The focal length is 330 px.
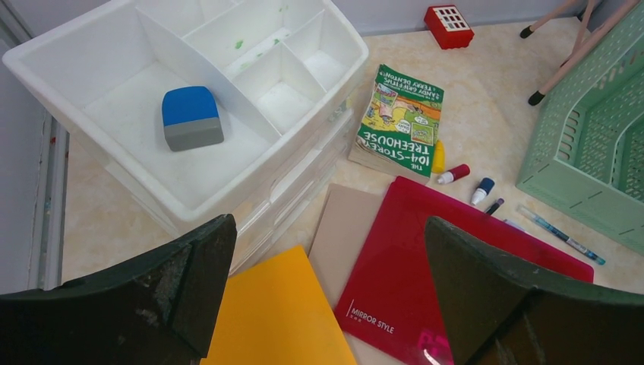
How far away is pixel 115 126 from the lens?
269 millimetres

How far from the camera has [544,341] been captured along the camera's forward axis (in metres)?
0.066

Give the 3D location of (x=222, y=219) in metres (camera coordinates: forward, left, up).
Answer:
(0.135, 0.043, -0.015)

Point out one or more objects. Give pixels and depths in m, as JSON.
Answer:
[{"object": "blue-grey eraser", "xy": [191, 117], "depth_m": 0.263}]

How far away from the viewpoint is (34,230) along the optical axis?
456mm

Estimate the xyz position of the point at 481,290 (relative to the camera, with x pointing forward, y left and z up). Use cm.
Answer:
(9.3, -4.4, -3.1)

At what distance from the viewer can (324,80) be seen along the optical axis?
1.055 ft

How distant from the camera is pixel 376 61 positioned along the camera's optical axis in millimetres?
645

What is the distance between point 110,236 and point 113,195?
0.060 meters

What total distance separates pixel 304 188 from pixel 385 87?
0.280m

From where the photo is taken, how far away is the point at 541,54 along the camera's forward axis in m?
0.721

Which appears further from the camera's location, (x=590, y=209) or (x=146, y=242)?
(x=590, y=209)

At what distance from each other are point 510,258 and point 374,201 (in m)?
0.403

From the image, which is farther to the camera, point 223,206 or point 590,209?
point 590,209

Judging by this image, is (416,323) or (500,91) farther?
(500,91)

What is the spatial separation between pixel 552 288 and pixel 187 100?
275 mm

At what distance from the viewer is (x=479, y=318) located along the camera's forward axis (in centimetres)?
9.5

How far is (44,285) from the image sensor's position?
16.60 inches
